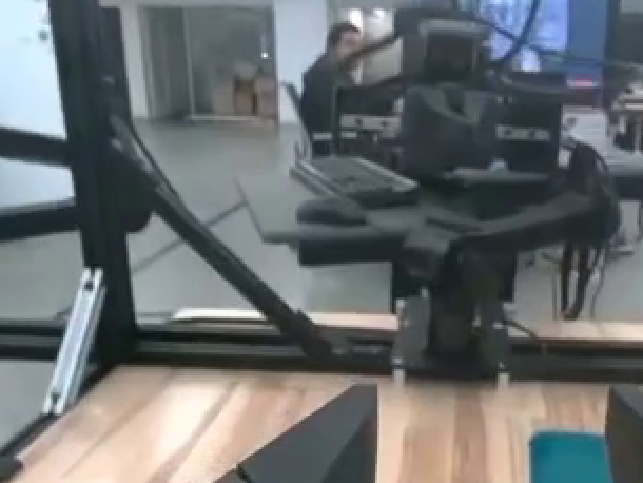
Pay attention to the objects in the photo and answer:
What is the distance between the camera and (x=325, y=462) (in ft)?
0.248

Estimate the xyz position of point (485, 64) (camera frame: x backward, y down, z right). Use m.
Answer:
(-0.563, -0.146, 0.137)

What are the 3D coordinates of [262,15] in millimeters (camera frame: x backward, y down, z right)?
(-4394, -1373, -336)

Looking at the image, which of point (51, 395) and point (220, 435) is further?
point (51, 395)

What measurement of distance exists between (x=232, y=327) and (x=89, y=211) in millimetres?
200

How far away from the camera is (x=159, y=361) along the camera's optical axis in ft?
2.551

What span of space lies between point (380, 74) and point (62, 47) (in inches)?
12.77

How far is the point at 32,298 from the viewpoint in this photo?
2.926ft

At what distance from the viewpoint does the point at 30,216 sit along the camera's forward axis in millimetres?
818

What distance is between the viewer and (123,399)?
0.699 m

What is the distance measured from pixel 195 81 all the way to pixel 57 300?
3819 mm

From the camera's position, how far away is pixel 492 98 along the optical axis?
54.5 cm

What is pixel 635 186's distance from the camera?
119.7cm

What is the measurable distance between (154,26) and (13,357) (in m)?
3.976

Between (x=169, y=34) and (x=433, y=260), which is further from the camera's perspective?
(x=169, y=34)

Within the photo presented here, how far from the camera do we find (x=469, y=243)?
2.180 ft

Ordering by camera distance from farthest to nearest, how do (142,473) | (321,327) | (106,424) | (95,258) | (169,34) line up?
(169,34) > (321,327) > (95,258) > (106,424) > (142,473)

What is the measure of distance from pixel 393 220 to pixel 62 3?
56.9 centimetres

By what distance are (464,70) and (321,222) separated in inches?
23.12

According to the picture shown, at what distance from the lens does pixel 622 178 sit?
1.178 meters

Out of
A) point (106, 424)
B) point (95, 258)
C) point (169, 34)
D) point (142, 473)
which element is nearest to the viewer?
point (142, 473)

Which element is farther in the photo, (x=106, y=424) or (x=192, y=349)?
(x=192, y=349)

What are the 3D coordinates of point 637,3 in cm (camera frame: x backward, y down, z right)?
(-405.8, -147.4, 194.7)
